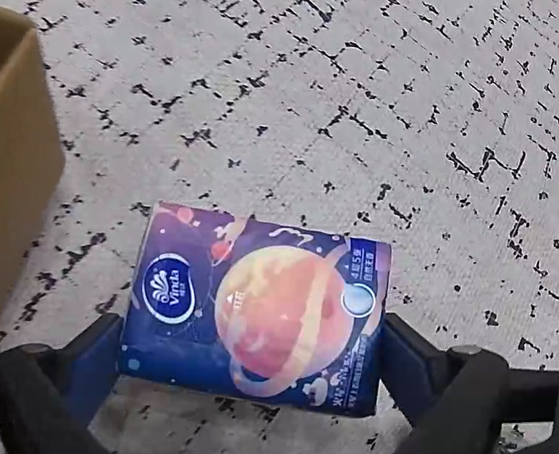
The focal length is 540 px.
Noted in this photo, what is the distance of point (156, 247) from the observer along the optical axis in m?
0.142

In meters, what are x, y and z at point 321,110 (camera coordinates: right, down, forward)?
(0.021, -0.058, 0.265)

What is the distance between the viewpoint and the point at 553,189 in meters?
0.295

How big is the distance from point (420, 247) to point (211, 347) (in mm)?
146

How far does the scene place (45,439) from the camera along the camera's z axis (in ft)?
0.224

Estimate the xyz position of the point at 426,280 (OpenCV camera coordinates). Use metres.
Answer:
(0.068, 0.025, 0.245)

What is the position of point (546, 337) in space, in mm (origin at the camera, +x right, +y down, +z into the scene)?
(136, 58, 247)

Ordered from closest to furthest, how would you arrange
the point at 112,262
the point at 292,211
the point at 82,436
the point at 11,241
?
the point at 82,436 < the point at 11,241 < the point at 112,262 < the point at 292,211

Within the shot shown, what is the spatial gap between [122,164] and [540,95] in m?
0.281

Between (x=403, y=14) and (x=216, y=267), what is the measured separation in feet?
0.819

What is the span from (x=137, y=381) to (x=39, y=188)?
8.1 cm

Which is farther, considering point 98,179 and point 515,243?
point 515,243

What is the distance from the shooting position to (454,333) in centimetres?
23.8

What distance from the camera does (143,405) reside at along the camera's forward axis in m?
0.192

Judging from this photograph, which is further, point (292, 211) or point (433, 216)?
point (433, 216)

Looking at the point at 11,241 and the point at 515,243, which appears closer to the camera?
the point at 11,241

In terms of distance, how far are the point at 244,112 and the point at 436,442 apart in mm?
202

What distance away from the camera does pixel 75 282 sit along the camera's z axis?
20.4cm

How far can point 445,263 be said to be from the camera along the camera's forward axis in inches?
9.94

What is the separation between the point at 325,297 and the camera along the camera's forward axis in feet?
0.460

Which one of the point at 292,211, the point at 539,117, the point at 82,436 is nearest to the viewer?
the point at 82,436

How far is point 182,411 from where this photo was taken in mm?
194

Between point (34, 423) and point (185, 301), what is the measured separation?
0.221 ft
